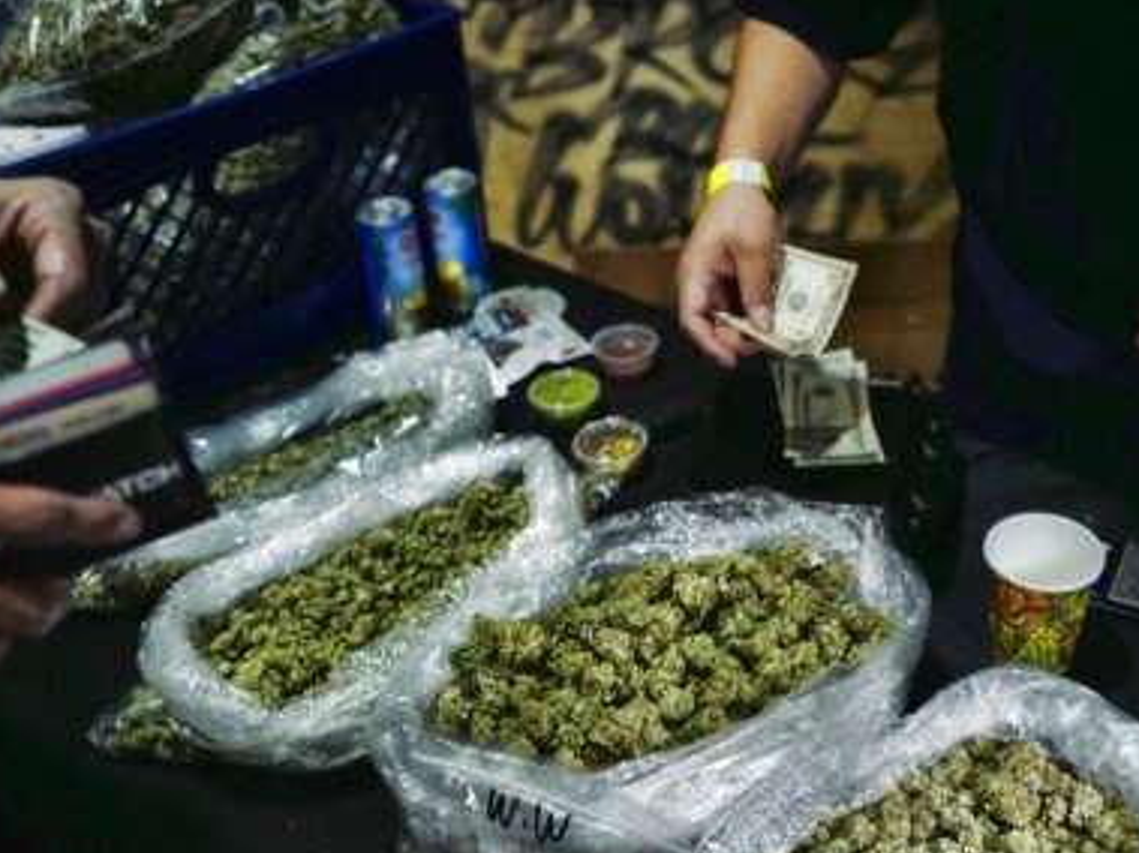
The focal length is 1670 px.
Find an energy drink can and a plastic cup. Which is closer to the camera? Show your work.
Energy drink can: at (458, 241), depth: about 160.8 cm
Plastic cup: at (1041, 587), depth: about 113.2 cm
Comparison: 113.2 < 160.8
Answer: plastic cup
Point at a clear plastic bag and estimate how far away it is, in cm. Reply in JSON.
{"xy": [371, 665], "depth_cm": 119.2}
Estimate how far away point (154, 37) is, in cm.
146.1
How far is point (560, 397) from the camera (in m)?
1.49
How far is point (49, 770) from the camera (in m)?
1.18
